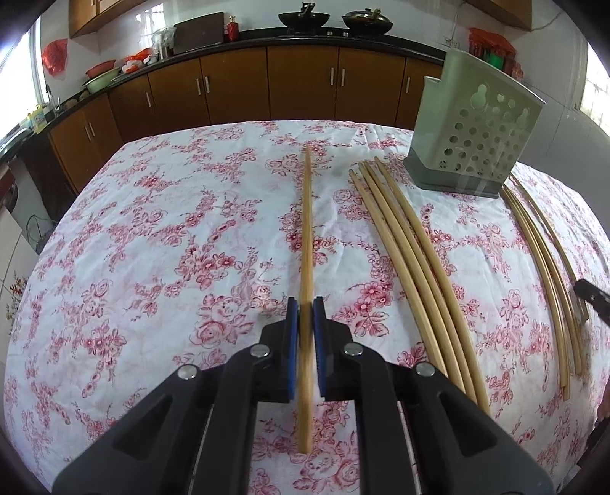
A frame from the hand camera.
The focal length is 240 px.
Camera distance of the surface at [397, 190]?
[a] 18.9 centimetres [b] 36.7 centimetres
Answer: a
i need the depth for the surface at [329, 229]
[a] 24.4 centimetres [b] 16.4 centimetres
Answer: b
Which of the surface at [492, 142] and the surface at [222, 108] is at the front, depth-wise?
[a] the surface at [492, 142] [b] the surface at [222, 108]
Answer: a
